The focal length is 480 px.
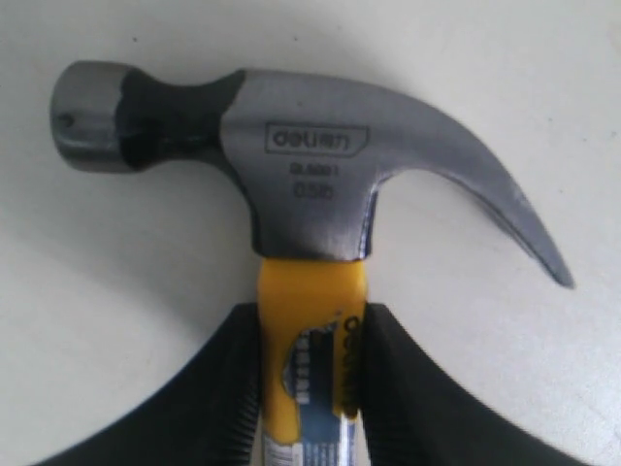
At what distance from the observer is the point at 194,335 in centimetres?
12.9

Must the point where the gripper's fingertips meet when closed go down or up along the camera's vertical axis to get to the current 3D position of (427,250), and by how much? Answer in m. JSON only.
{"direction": "up", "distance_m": 0.022}

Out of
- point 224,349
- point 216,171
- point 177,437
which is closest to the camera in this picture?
point 177,437

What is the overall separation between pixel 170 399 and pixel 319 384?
0.038 m

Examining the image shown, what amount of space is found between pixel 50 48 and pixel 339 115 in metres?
0.070

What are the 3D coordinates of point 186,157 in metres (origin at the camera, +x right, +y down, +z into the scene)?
(-0.026, -0.011, 0.101)

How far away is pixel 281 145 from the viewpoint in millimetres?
93

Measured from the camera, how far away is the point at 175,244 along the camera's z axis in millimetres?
122

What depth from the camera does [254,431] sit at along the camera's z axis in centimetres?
10.8

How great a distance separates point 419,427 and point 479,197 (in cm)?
6.0

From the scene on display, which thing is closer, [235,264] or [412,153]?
[412,153]

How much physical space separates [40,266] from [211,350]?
2.45 inches

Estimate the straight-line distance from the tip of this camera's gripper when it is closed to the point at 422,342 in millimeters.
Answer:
30

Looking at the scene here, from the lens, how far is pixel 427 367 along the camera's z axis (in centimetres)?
8.7

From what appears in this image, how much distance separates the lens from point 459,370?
130 millimetres

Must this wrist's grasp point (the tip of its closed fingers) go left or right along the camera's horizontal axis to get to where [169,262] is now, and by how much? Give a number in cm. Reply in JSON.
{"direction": "left", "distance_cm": 3.8}

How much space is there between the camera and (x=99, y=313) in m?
0.127

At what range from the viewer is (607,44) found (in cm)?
10.8

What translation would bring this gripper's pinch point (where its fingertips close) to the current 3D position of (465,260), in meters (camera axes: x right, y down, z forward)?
(0.038, -0.019, 0.002)

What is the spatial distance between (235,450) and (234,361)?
0.014 metres

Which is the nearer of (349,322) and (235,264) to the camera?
(349,322)

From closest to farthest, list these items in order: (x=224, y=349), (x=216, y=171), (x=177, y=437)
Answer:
(x=177, y=437) → (x=224, y=349) → (x=216, y=171)

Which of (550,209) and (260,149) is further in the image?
(550,209)

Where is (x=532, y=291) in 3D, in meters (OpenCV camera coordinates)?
(0.057, 0.021, 0.124)

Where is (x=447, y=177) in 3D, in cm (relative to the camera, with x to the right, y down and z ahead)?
(3.1, -0.8, 10.5)

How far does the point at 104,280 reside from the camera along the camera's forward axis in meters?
0.125

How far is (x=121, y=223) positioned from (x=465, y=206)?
0.282 feet
